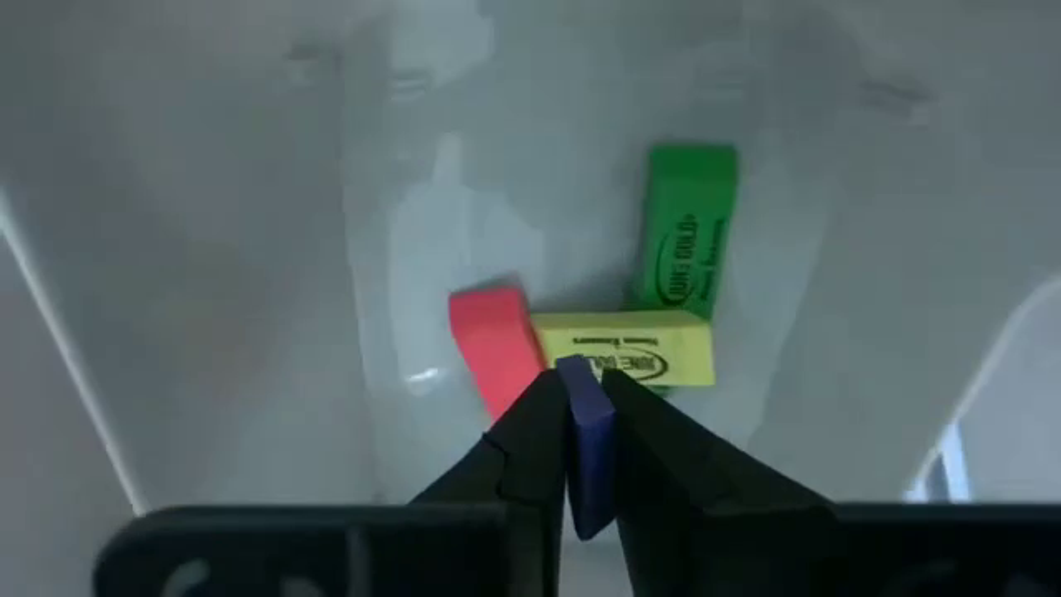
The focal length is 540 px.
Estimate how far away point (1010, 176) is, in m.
0.141
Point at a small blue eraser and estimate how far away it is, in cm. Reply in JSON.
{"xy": [582, 435], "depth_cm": 8.4}
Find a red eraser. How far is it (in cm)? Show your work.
Location: (494, 345)
Edge pixels: (464, 359), (535, 337)
Apparent size = sqrt((535 - 464)^2 + (359 - 337)^2) = 74 px
Actual size: about 2.2 cm
Distance = focal length * actual size / apparent size = 540 * 2.2 / 74 = 16.1 cm
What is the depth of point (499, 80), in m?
0.127
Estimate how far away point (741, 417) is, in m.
0.177
